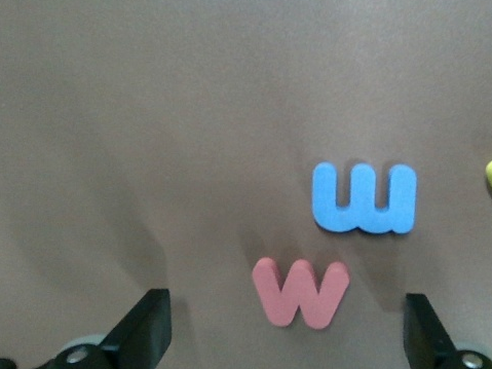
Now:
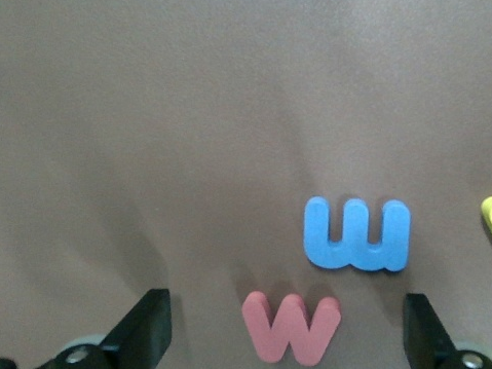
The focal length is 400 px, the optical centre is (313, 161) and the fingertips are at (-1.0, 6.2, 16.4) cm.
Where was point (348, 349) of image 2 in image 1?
[357, 313]
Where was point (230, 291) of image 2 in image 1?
[240, 256]
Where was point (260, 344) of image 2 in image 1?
[270, 309]
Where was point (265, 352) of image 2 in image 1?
[275, 315]
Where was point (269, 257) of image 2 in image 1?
[278, 223]
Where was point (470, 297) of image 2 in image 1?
[476, 259]
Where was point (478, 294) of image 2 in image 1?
[483, 256]
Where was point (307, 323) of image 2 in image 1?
[316, 287]
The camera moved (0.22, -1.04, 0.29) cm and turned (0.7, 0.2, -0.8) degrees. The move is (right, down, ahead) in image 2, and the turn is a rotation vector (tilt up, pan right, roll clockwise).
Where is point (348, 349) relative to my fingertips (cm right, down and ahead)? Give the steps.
In image 1: (357, 313)
Lens distortion: small
Corrected for the turn = (357, 313) rotated by (-0.7, -0.2, 0.8) degrees = (354, 319)
Shift in y = 319 - 349 = -30 px
Pixels from centre = 319 - 161 = 158 px
Depth = (focal length · move down - pixels from centre · move ahead) / shift = (400 · (-1.04) - 158 · 0.29) / (-30) = (-416 - 45.82) / (-30) = -461.82 / (-30) = 15.4 cm
Right of the camera = (x - centre x) · depth / focal length = (348 - 313) · 15.4 / 400 = 1.3 cm
Down from the camera = (y - centre y) · depth / focal length = (349 - 161) · 15.4 / 400 = 7.2 cm
Offset = (right, down, depth) - fingertips = (1.3, 7.2, 15.4) - (-1.0, 6.2, 16.4) = (2.3, 1.0, -1.0) cm
Is that point where the fingertips would close? maybe
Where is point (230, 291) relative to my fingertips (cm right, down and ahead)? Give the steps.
In image 1: (240, 256)
Lens distortion: small
Corrected for the turn = (240, 256) rotated by (-0.7, -0.2, 0.8) degrees = (237, 260)
Shift in y = 260 - 291 = -31 px
Pixels from centre = 260 - 161 = 99 px
Depth = (focal length · move down - pixels from centre · move ahead) / shift = (400 · (-1.04) - 99 · 0.29) / (-31) = (-416 - 28.71) / (-31) = -444.71 / (-31) = 14.3 cm
Right of the camera = (x - centre x) · depth / focal length = (230 - 313) · 14.3 / 400 = -3.0 cm
Down from the camera = (y - centre y) · depth / focal length = (291 - 161) · 14.3 / 400 = 4.6 cm
Offset = (right, down, depth) - fingertips = (-3.0, 4.6, 14.3) - (-1.0, 6.2, 16.4) = (-2.0, -1.6, -2.1) cm
Is that point where the fingertips would close? maybe
